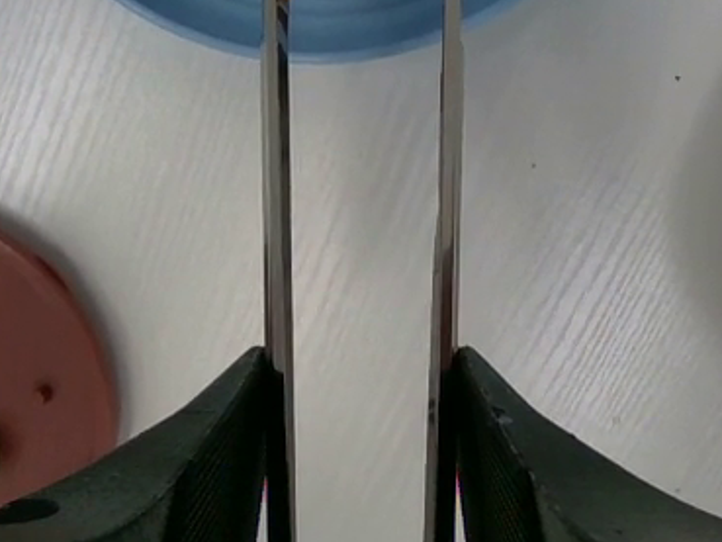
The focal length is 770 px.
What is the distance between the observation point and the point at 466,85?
238 millimetres

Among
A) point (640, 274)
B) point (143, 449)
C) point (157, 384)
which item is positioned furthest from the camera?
point (157, 384)

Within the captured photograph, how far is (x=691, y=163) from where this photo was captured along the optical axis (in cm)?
23.9

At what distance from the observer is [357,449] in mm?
273

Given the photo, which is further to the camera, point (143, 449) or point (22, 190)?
point (22, 190)

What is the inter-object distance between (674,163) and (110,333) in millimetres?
196

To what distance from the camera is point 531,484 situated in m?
0.082

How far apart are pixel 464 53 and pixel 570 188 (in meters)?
0.055

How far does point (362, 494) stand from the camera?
0.909 ft

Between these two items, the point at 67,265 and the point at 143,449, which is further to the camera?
the point at 67,265

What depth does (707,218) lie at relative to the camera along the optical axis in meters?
0.243

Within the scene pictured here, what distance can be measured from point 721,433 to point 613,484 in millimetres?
204

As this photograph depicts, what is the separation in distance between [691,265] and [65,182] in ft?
0.683

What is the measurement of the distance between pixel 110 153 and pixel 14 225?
43mm

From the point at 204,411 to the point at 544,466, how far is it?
0.153ft

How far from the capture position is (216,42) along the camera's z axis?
219 mm

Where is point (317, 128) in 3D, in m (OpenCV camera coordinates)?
(-0.014, -0.046, 0.244)

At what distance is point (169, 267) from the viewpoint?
0.854 ft

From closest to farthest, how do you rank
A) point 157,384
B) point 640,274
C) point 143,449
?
1. point 143,449
2. point 640,274
3. point 157,384

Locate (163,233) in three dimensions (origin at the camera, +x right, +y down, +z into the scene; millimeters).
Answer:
(-66, -12, 258)

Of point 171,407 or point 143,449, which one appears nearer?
point 143,449

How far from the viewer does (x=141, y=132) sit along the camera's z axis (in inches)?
9.82

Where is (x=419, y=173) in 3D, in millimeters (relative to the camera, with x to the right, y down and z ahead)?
(19, -31, 246)
